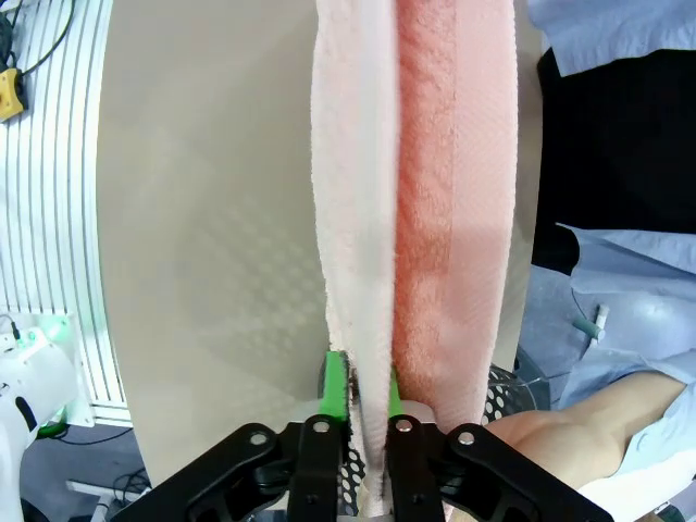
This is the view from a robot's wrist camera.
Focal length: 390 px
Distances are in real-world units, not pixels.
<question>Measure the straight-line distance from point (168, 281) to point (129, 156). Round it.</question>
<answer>Approximately 16 cm</answer>
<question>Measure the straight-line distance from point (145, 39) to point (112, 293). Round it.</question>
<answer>Approximately 33 cm</answer>
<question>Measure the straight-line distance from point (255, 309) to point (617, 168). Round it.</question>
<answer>Approximately 48 cm</answer>
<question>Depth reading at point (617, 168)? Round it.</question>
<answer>Approximately 38 cm</answer>
